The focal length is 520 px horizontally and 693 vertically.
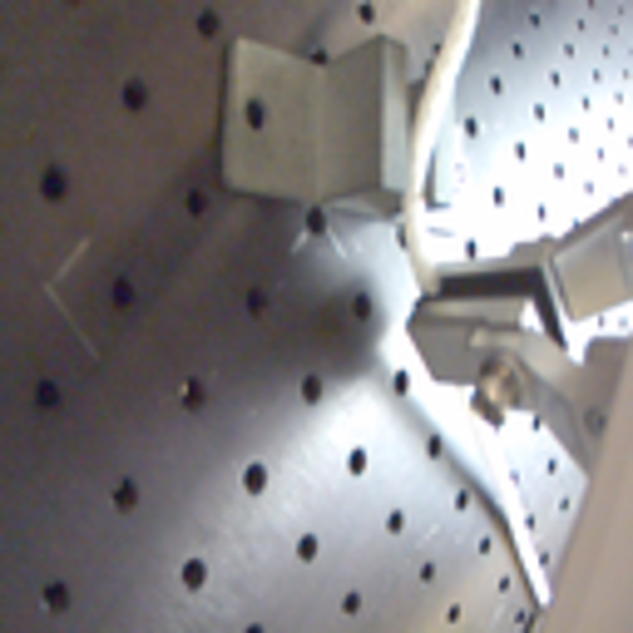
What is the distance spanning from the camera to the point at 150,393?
11.4 centimetres

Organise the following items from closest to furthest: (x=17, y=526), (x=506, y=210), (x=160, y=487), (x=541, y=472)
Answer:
(x=17, y=526) → (x=160, y=487) → (x=506, y=210) → (x=541, y=472)

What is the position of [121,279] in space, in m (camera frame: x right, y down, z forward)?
(-0.049, -0.008, 0.122)

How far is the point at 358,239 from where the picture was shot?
0.490 feet

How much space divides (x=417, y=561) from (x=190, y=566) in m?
0.08

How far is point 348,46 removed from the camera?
0.479 ft

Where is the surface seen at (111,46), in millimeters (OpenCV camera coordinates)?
(-48, -47, 105)

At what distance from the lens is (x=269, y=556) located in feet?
0.44

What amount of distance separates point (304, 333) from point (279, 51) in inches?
2.22

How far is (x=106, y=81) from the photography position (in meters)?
0.10

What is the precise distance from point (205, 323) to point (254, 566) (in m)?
0.05

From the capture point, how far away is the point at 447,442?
17.5 centimetres

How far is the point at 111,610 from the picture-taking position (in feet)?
0.35

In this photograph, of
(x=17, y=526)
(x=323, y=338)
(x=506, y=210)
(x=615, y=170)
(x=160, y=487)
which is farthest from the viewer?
(x=615, y=170)

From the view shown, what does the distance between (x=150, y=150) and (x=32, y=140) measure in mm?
28

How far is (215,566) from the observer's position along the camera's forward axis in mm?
124

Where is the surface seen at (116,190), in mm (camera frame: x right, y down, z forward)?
(-45, -22, 108)

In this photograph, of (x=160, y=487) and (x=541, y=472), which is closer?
(x=160, y=487)

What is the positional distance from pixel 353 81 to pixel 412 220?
30mm

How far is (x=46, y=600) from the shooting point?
0.10 m

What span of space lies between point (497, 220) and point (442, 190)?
0.232 feet

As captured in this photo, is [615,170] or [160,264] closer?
[160,264]

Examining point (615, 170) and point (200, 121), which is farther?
point (615, 170)
